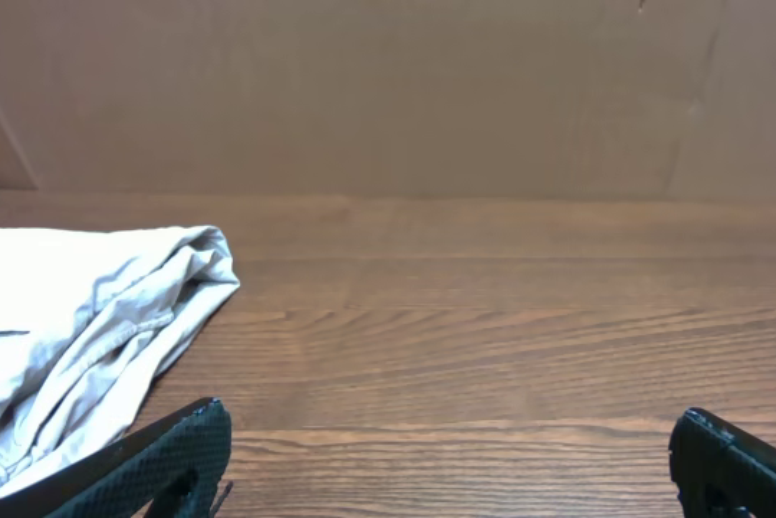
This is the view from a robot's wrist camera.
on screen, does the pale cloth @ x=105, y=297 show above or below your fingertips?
above

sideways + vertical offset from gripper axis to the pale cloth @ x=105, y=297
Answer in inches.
left: 9.1 in and down: 3.3 in

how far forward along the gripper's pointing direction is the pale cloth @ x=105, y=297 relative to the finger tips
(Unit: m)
about 0.194 m

